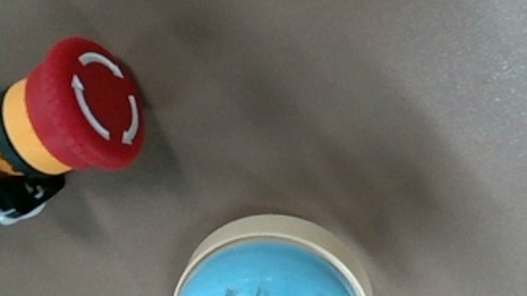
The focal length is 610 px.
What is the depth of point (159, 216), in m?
0.196
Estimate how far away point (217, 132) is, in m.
0.187
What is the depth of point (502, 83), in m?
0.176
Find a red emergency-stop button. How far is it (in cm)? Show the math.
Pixel: (81, 98)
Edges: (41, 63), (135, 157)
Size in pixels = √((135 − 41)² + (157 − 63)²) = 133 px
True size ≈ 3.5 cm
Depth = focal length × true size / size in pixels = 610 × 3.5 / 133 = 16.1 cm
